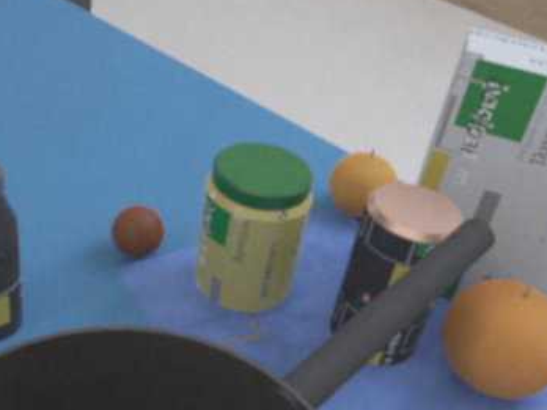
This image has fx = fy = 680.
The jar at pixel (252, 225) appears at a camera distance of forty-seven centimetres.
The image puts pixel (205, 373) at a depth of thirty-four centimetres.
From the camera's viewpoint, the farther of the ball at pixel (137, 231) and pixel (431, 217) is the ball at pixel (137, 231).
The segment joining pixel (27, 237) and the jar at pixel (252, 225) has a length of twenty centimetres.
Of pixel (431, 113) and pixel (120, 179), the more remote from the camera is pixel (431, 113).
